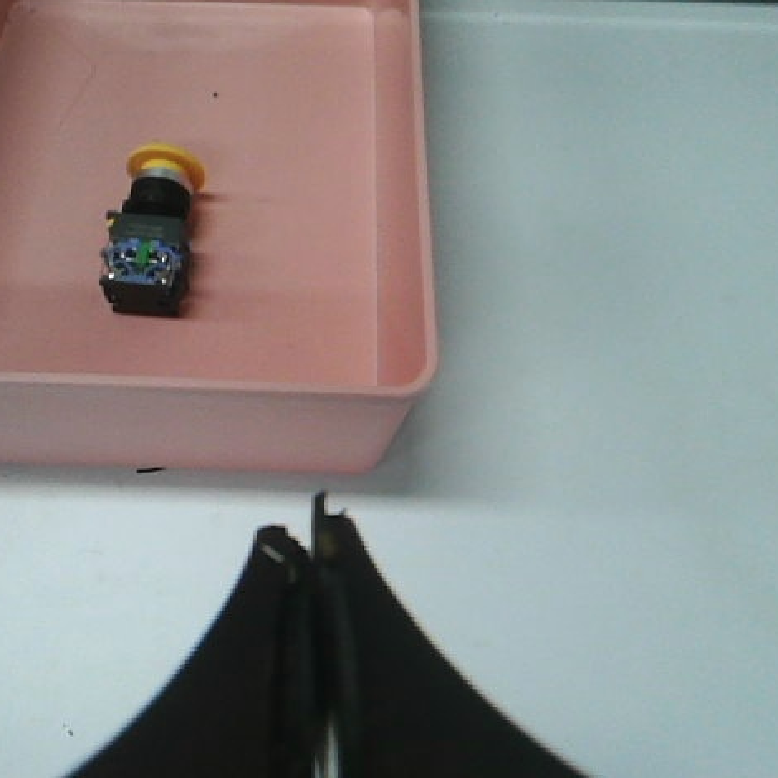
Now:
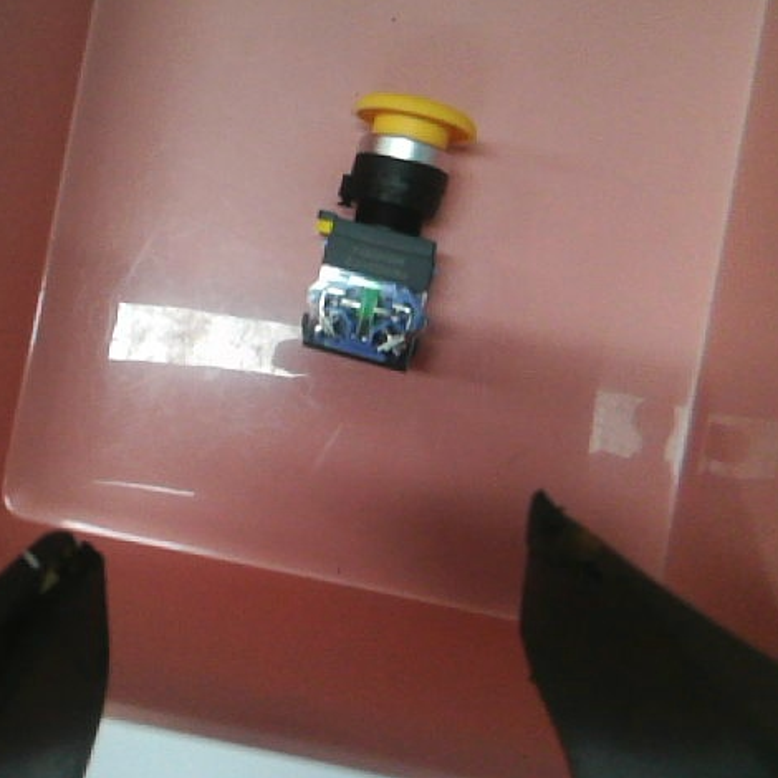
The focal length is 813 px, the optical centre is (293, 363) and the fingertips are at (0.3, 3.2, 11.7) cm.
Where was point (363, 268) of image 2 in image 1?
[136, 235]
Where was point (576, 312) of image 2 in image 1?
[293, 274]
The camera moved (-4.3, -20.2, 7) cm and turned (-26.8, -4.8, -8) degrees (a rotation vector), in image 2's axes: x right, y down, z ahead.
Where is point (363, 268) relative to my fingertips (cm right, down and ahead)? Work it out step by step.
Same point in image 1: (136, 235)
Lens distortion: small
Corrected for the turn = (136, 235) rotated by (26.8, 4.8, 8) degrees = (234, -238)
Shift in y = -238 - 268 = -506 px
Pixels from centre = -238 - 363 = -601 px
Depth = (focal length * move down - pixels from centre * move ahead) / shift = (813 * (-20.2) - (-601) * 7) / (-506) = (-16422.6 - (-4207)) / (-506) = -12215.6 / (-506) = 24.1 cm
Right of the camera = (x - centre x) * depth / focal length = (363 - 293) * 24.1 / 813 = 2.1 cm
Down from the camera = (y - centre y) * depth / focal length = (268 - 363) * 24.1 / 813 = -2.8 cm
From the fingertips = (right, down, depth) - fingertips = (2.1, -2.8, 24.1) - (0.3, 3.2, 11.7) = (1.8, -6.0, 12.4) cm
Between the fingers? no
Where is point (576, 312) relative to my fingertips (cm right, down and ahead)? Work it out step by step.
Same point in image 1: (293, 274)
Lens distortion: small
Corrected for the turn = (293, 274) rotated by (26.8, 4.8, 8) degrees = (414, -160)
Shift in y = -160 - 312 = -472 px
Pixels from centre = -160 - 363 = -523 px
Depth = (focal length * move down - pixels from centre * move ahead) / shift = (813 * (-20.2) - (-523) * 7) / (-472) = (-16422.6 - (-3661)) / (-472) = -12761.6 / (-472) = 27.0 cm
Right of the camera = (x - centre x) * depth / focal length = (576 - 293) * 27.0 / 813 = 9.4 cm
Down from the camera = (y - centre y) * depth / focal length = (312 - 363) * 27.0 / 813 = -1.7 cm
From the fingertips = (right, down, depth) - fingertips = (9.4, -1.7, 27.0) - (0.3, 3.2, 11.7) = (9.1, -4.9, 15.3) cm
Between the fingers? no
